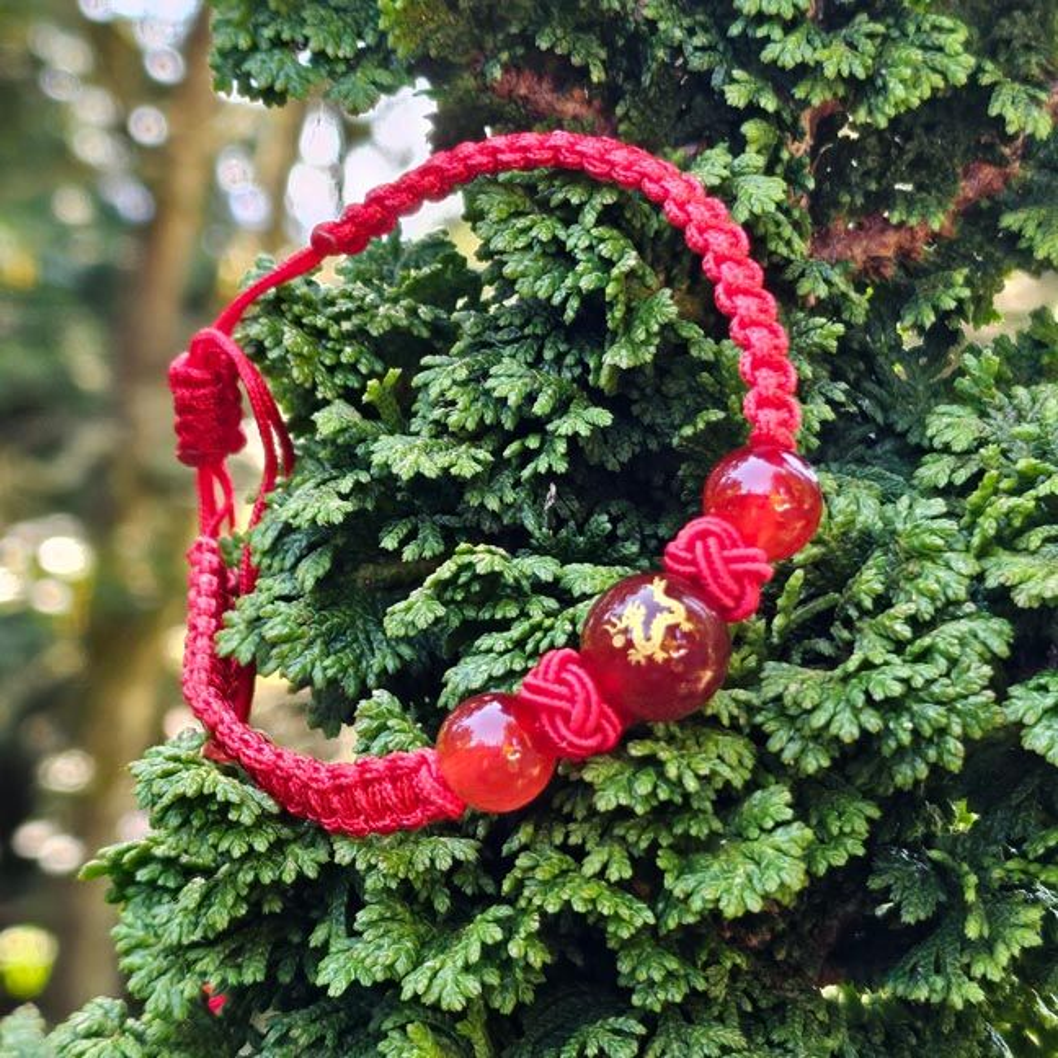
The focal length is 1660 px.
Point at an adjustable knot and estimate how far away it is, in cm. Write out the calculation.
Position in the image: (206, 402)
Edge pixels: (203, 330), (209, 464)
Span in pixels = √((209 - 203)² + (464 - 330)²) = 134 px
Actual span ≈ 1.1 cm
Distance from the camera = focal length · actual span / span in pixels = 1660 · 1.1 / 134 = 13.6 cm
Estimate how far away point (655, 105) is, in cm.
13.7
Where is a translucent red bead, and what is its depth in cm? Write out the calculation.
Position in the image: (655, 647)
Edge pixels: (606, 593), (704, 701)
Span in pixels = √((704 - 606)² + (701 - 593)²) = 146 px
Actual span ≈ 1.0 cm
Distance from the camera = focal length · actual span / span in pixels = 1660 · 1.0 / 146 = 11.4 cm
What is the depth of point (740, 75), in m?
0.131
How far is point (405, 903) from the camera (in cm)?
11.9
